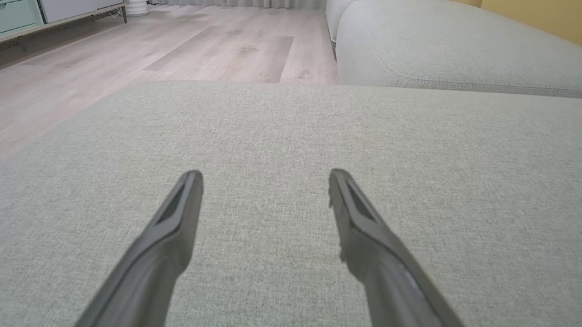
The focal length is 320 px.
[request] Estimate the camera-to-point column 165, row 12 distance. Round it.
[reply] 3.0 m
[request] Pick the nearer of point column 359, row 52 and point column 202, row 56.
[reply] point column 359, row 52
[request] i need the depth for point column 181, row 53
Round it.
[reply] 1.8 m
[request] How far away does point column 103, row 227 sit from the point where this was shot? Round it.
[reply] 0.2 m
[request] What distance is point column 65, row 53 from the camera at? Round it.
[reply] 1.7 m
